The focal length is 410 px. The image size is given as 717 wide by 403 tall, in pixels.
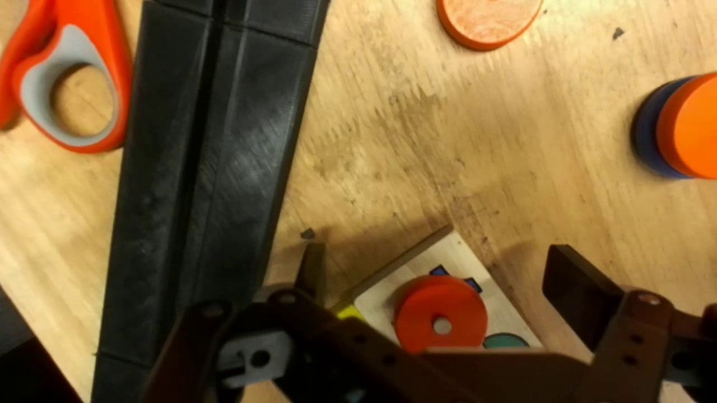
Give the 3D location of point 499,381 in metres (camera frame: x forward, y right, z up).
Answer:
(0.087, 0.029, -0.038)

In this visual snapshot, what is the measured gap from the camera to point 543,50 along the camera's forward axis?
0.15m

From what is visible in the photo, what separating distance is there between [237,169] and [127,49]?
6.5cm

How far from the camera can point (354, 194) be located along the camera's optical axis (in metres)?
0.17

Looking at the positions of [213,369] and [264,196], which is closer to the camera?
[213,369]

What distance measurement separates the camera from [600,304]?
127 mm

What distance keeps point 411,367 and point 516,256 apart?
0.359ft

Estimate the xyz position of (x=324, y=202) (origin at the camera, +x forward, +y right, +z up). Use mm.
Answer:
(176, -16, 1)

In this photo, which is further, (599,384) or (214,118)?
(214,118)

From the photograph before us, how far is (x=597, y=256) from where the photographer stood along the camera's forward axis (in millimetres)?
171

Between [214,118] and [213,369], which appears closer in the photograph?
[213,369]

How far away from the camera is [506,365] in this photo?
0.302ft

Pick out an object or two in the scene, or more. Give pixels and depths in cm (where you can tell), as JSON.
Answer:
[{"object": "board", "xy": [498, 313], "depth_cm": 17.0}, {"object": "upright peg", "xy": [442, 325], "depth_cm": 16.2}, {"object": "ring", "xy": [434, 305]}]

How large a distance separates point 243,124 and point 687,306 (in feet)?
0.65

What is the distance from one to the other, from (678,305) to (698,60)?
9.9 centimetres

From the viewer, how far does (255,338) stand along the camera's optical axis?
0.365 feet

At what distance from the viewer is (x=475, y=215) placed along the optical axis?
0.17 m

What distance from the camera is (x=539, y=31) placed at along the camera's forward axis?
154 millimetres
